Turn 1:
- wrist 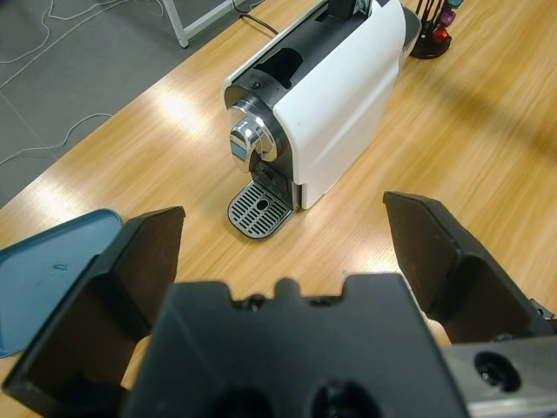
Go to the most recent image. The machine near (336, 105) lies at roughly 25.2 centimeters from the camera.
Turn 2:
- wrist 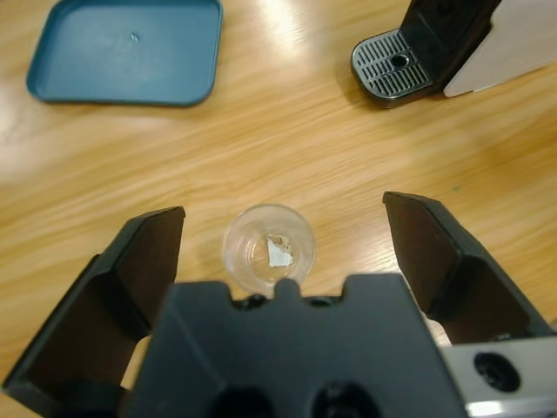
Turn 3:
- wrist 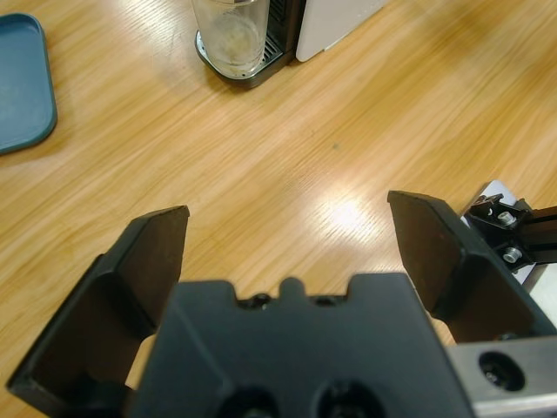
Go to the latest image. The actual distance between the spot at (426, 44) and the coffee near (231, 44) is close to 28.5 centimeters.
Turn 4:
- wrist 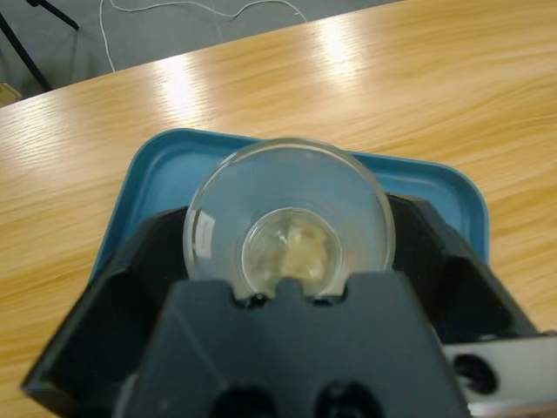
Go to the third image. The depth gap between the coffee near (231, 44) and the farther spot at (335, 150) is 6.7 centimeters.
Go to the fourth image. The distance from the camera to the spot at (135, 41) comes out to 120.3 centimeters.
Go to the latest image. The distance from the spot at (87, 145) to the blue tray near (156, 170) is 6.6 centimeters.
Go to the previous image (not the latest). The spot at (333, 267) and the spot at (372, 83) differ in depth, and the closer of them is the spot at (333, 267).
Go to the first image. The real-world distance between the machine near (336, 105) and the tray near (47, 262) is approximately 48.2 centimeters.
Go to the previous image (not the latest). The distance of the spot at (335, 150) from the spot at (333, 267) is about 14.1 centimeters.
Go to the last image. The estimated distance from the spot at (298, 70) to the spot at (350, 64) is 4.2 centimeters.
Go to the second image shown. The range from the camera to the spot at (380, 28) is 33.5 centimeters.
